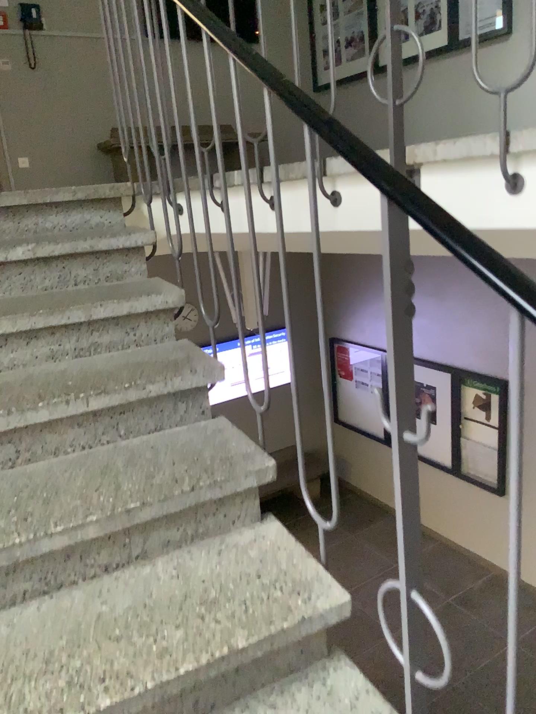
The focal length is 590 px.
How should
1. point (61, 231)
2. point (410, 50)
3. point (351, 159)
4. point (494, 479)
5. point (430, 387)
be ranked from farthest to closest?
point (61, 231)
point (410, 50)
point (351, 159)
point (430, 387)
point (494, 479)

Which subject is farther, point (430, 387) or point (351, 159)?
point (351, 159)

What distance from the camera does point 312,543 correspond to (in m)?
1.31

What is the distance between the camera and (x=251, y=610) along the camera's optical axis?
1111 millimetres

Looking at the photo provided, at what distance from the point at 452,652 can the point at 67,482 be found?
85 centimetres

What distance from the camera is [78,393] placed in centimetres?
147

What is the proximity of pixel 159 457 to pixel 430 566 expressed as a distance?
0.70 meters

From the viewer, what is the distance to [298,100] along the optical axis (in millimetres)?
1035

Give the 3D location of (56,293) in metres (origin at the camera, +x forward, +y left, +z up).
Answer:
(1.84, 0.65, 0.17)

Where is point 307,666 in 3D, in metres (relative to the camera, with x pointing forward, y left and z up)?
(1.17, -0.08, -0.63)

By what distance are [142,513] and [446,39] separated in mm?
1238

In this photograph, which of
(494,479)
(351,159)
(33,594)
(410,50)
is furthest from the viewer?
(410,50)

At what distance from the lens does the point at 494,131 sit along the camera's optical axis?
4.34 feet

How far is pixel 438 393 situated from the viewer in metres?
0.89

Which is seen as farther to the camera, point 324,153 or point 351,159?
point 324,153

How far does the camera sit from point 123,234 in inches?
80.0

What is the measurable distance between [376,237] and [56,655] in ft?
4.23

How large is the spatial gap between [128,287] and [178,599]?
106 centimetres

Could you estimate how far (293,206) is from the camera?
64.5 inches

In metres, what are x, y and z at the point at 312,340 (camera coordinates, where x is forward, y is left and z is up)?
(1.16, -0.09, 0.02)

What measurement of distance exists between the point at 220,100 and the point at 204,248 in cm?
47

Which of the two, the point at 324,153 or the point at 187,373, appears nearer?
the point at 324,153

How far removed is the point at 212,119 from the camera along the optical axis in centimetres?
142
